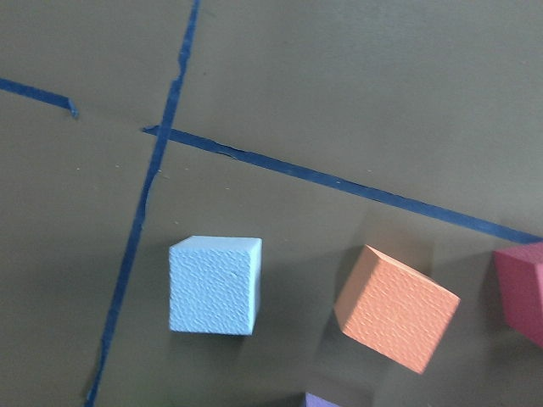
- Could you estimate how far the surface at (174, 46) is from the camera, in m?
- approx. 0.332 metres
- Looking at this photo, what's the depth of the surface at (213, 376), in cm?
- approx. 34.1 centimetres
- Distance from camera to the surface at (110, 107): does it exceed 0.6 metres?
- no
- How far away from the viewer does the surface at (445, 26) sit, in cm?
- approx. 31.6 centimetres
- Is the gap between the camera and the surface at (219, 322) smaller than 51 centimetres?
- yes
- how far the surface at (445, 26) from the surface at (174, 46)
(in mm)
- approx. 223 millimetres
